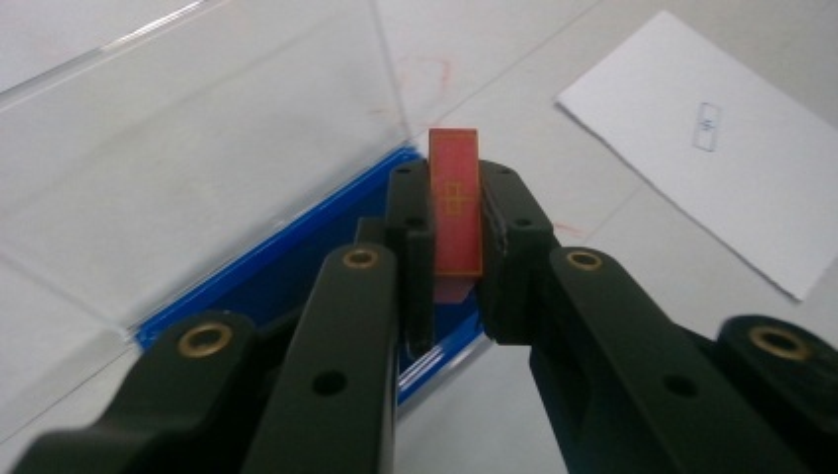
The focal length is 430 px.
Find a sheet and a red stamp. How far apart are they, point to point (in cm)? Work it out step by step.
Sheet: pixel (708, 127), depth ≈ 22.2 cm
Red stamp: pixel (455, 202), depth ≈ 10.5 cm
Difference across the image ≈ 15.0 cm
Depth difference = 22.2 − 10.5 = 11.7 cm
Straight-line distance = √(difference across the image² + depth difference²) = √(15.0² + 11.7²) = 19.0 cm
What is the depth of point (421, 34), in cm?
23.5
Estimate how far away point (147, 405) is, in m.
0.052
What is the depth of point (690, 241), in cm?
19.8
